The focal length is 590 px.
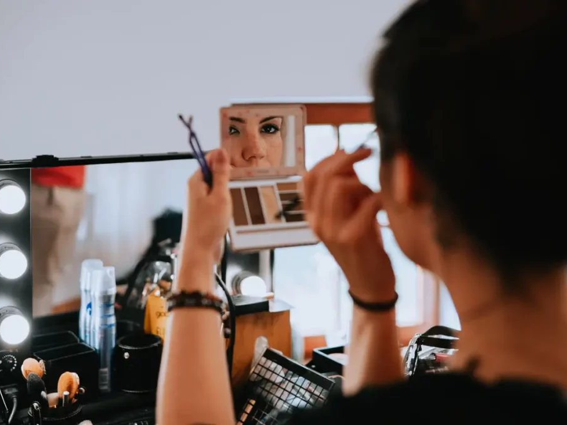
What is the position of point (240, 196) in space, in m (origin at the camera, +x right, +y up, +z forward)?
(-0.05, 0.02, 0.67)

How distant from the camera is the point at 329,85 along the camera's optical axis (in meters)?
1.54

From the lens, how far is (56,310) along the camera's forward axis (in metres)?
1.15

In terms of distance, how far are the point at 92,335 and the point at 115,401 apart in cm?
14

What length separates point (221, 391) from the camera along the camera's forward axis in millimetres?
545

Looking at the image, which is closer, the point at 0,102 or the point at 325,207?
the point at 325,207

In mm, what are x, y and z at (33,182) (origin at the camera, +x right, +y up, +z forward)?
(-470, 56, 1101)

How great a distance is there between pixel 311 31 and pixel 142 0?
425mm

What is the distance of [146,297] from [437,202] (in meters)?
0.85

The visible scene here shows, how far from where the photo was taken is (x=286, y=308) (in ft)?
3.69

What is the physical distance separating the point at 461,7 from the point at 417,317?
170 cm

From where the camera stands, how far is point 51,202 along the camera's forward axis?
1140 mm

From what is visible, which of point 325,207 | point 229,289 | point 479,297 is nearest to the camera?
point 479,297

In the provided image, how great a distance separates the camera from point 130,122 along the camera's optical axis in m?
1.36

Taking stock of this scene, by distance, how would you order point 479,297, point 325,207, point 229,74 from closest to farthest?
1. point 479,297
2. point 325,207
3. point 229,74

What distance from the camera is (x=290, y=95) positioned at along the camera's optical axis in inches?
59.3

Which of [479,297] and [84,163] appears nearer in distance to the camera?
[479,297]

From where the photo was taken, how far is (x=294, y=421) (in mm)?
438

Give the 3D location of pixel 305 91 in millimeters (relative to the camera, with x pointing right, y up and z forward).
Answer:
(56, 313, 1517)

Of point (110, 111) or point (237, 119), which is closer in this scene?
point (237, 119)

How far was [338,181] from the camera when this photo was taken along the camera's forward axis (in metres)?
0.54

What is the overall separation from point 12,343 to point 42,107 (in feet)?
1.77

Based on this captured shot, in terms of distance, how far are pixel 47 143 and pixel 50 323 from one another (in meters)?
0.41
